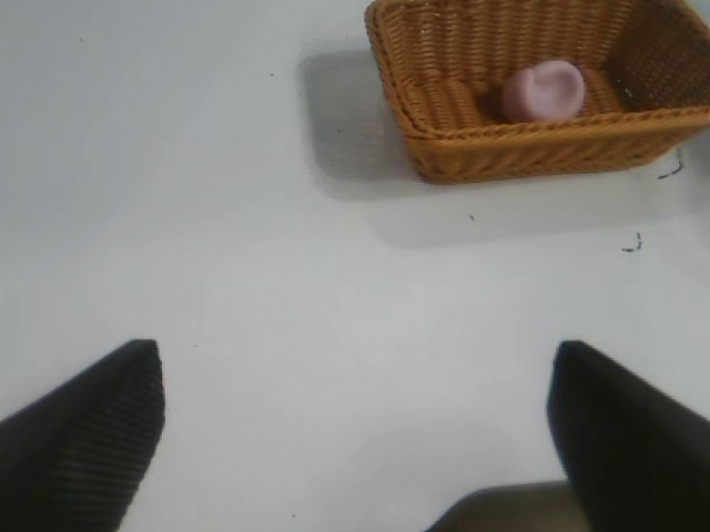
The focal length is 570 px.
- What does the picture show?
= The picture shows a brown woven basket holding a pale pink object on a white surface, seen from above a gripper.
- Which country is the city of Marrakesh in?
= Marrakesh is in Morocco.
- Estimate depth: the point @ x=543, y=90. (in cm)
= 44.7
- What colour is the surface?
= The surface is white.
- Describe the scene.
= A brown woven basket sits near the top right of a white surface, with a rounded pale pink object inside it. The surface has a few small dark marks and is otherwise mostly empty. Dark, blurry gripper parts show at the lower left and lower right corners.
